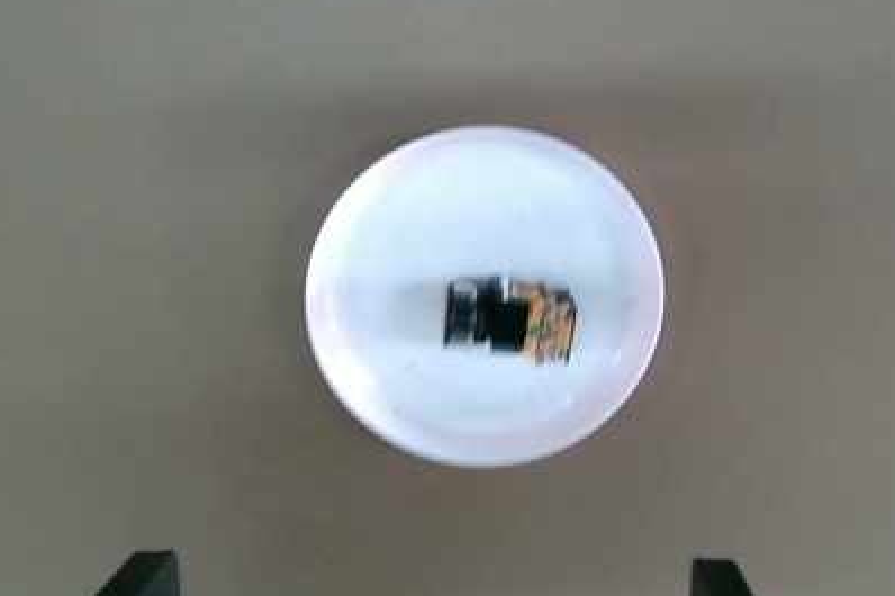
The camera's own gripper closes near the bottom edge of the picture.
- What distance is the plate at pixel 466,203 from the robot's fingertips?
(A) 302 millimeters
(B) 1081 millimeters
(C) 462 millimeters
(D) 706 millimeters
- A
